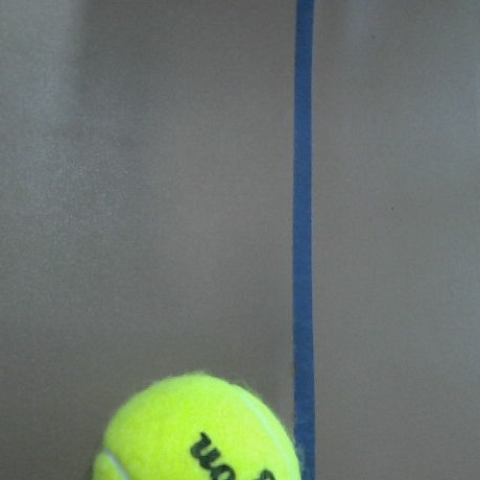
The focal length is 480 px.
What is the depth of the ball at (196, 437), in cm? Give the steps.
Actual span: about 5.7 cm
Edge pixels: (103, 437), (288, 437)
Span in pixels = 288 - 103 = 185 px
Distance from the camera = focal length * actual span / span in pixels = 480 * 5.7 / 185 = 14.8 cm
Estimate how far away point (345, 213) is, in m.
0.24
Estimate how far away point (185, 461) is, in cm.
13.4
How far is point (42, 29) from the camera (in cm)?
22.6
